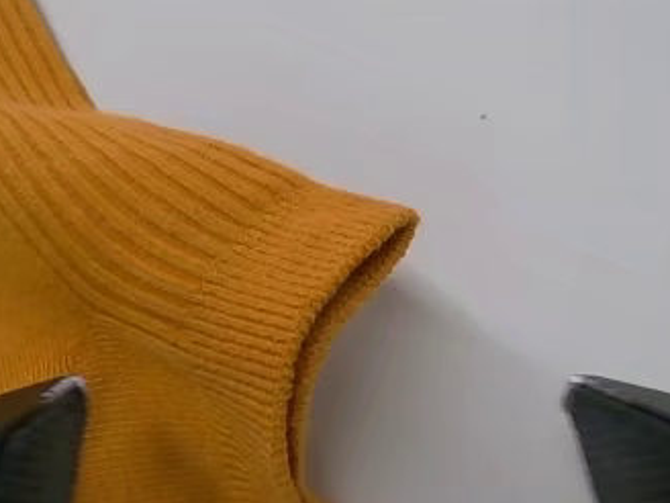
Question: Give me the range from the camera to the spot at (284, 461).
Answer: 10.7 cm

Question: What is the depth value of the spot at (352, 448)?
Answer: 12.8 cm

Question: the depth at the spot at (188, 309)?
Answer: 11.3 cm

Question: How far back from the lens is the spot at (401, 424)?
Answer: 13.0 cm

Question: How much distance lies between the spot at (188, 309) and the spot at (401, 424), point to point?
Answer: 4.1 cm

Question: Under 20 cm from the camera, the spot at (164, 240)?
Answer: Yes

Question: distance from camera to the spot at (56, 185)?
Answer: 12.5 cm

